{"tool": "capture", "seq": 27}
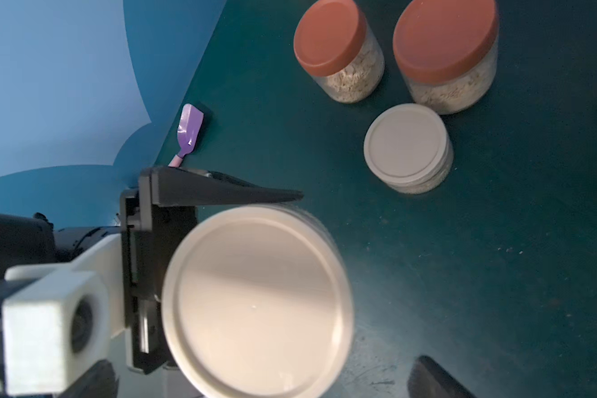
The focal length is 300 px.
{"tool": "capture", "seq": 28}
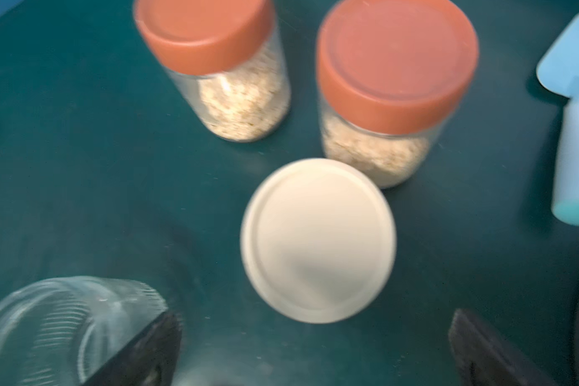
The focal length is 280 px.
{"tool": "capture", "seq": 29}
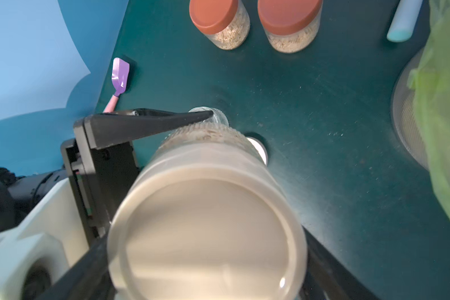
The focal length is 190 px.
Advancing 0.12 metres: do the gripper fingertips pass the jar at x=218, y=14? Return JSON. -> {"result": false}
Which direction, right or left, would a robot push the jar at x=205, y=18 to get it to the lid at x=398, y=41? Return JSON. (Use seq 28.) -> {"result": "right"}
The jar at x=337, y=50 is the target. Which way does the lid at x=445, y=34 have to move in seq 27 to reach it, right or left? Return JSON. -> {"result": "left"}
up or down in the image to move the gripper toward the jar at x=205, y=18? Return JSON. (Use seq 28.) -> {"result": "up"}
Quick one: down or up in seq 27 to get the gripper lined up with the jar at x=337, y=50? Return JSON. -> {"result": "up"}
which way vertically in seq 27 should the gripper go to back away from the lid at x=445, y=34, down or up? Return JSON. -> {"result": "down"}
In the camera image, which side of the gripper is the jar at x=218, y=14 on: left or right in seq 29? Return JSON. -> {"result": "right"}
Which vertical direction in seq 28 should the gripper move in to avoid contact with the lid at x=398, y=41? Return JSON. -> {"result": "down"}
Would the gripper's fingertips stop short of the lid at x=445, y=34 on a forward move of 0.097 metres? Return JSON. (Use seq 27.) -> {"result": true}
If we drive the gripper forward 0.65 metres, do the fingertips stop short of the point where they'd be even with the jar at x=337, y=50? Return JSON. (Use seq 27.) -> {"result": false}
